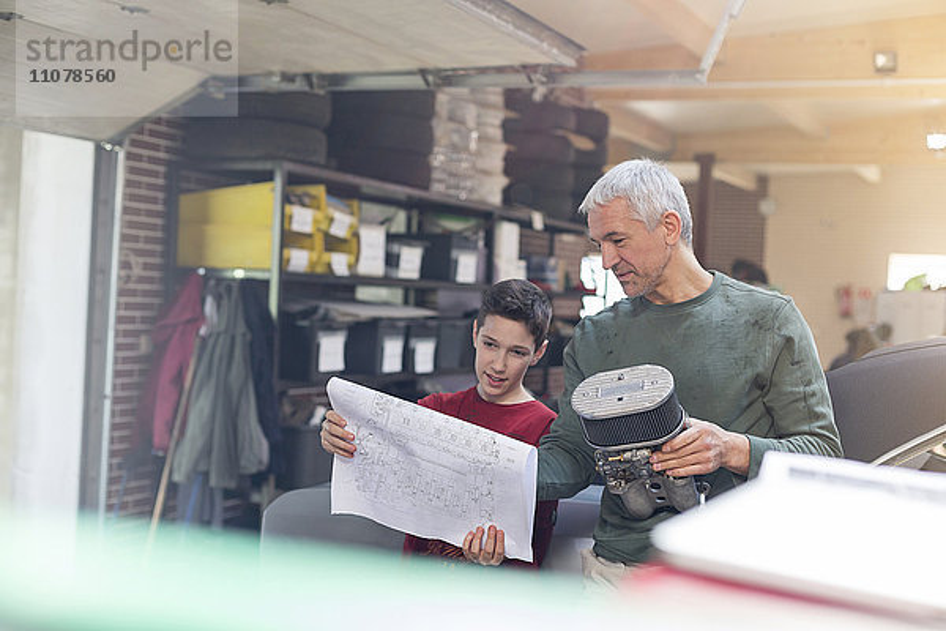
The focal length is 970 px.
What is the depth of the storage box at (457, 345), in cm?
579.3
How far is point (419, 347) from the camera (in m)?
5.48
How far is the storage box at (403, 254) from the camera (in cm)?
544.9
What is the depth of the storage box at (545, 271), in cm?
693.8
